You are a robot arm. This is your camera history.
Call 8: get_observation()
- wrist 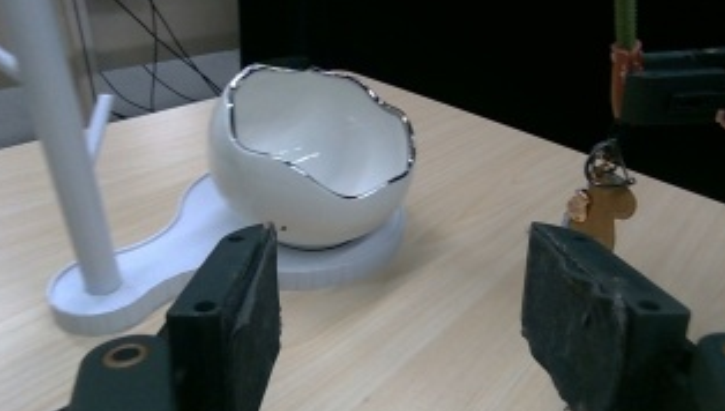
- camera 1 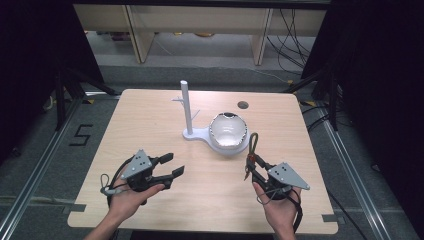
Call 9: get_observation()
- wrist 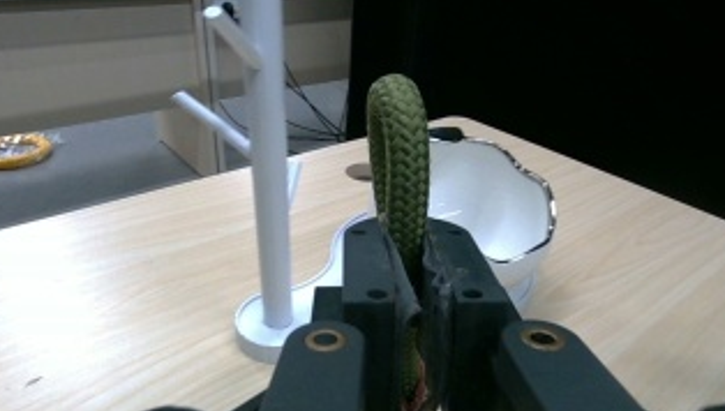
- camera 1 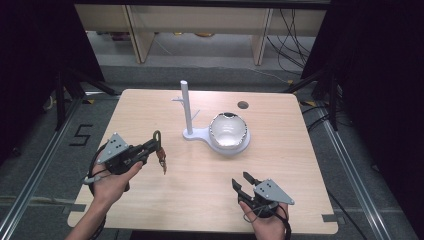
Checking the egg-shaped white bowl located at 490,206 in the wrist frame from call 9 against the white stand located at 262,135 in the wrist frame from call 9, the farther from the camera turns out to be the egg-shaped white bowl.
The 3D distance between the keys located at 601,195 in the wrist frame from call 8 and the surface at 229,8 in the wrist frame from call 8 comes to 74 in.
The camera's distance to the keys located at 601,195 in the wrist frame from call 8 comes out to 10 in.
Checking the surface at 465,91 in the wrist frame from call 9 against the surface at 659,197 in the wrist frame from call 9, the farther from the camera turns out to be the surface at 465,91 in the wrist frame from call 9.
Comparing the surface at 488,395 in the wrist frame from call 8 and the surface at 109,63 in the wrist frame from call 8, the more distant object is the surface at 109,63 in the wrist frame from call 8.
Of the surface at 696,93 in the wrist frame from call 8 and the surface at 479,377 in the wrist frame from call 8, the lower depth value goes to the surface at 696,93 in the wrist frame from call 8.
